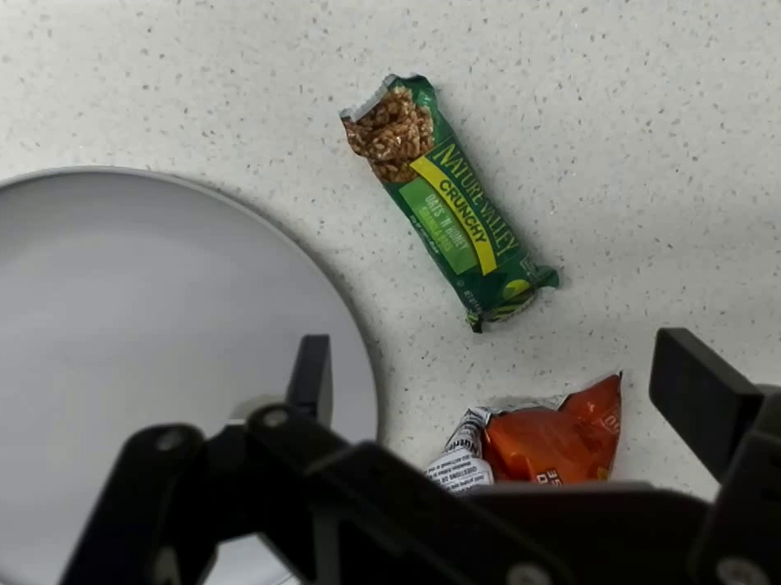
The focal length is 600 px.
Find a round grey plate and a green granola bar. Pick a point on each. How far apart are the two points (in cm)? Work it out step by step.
Round grey plate: at (96, 308), depth ~ 31.1 cm
Green granola bar: at (397, 129), depth ~ 27.5 cm
Difference in the image plane ~ 17.7 cm
Depth difference = 31.1 - 27.5 = 3.6 cm
Distance = sqrt(difference in the image plane**2 + depth difference**2) = sqrt(17.7**2 + 3.6**2) = 18.1 cm
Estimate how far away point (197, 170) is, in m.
0.296
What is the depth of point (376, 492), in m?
0.085
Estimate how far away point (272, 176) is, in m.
0.299
